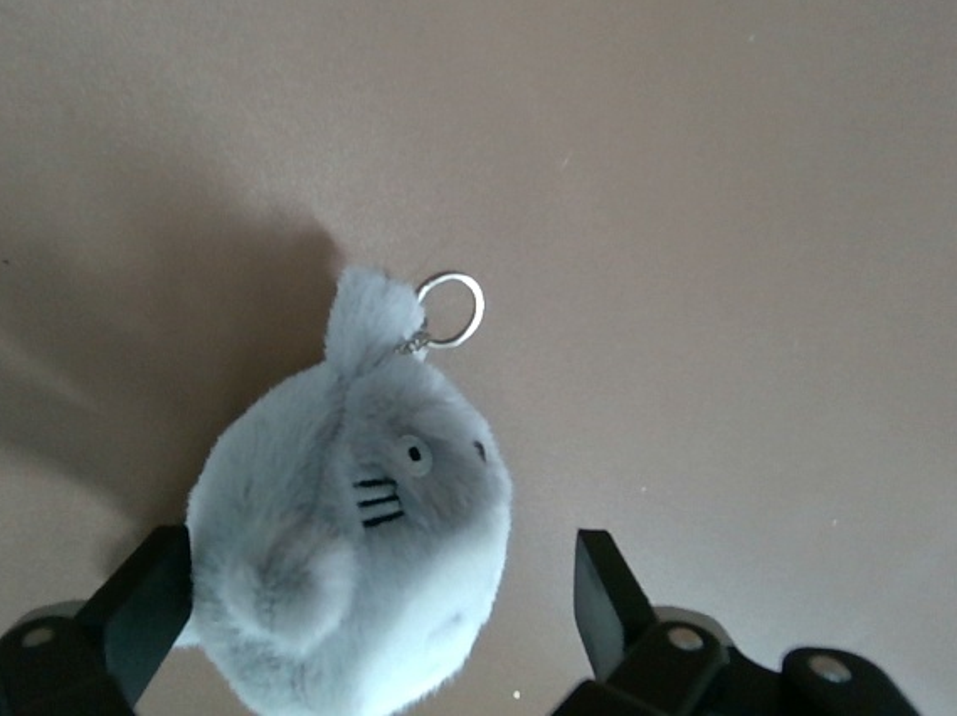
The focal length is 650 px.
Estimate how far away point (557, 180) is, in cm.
20.2
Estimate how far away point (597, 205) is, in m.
0.212
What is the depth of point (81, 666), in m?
0.096
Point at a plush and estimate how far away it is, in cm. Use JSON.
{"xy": [348, 505], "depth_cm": 13.9}
